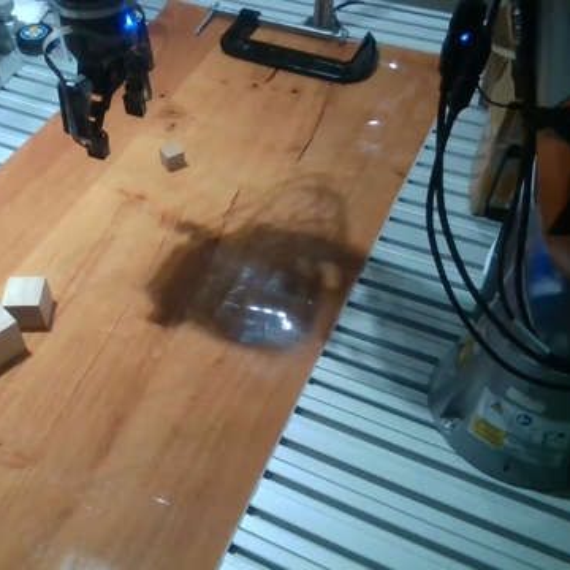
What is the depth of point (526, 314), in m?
0.68
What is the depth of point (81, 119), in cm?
75.0
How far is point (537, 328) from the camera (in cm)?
66.8
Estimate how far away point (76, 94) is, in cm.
73.1
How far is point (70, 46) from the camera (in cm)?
73.8
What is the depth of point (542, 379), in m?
0.67
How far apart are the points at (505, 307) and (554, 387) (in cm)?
8.4
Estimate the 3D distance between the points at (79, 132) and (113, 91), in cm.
5.8
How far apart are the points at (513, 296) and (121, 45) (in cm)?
45.5
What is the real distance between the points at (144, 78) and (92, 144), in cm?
10.8
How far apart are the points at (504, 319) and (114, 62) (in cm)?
47.2
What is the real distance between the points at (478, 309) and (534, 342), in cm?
7.2
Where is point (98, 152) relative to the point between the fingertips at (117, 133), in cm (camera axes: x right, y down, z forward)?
-1.6, 2.9, -3.9
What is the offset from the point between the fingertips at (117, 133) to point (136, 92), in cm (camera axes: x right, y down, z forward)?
2.2, -4.8, 0.1
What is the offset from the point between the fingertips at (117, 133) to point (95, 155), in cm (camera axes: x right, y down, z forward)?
-1.9, 3.3, -4.1
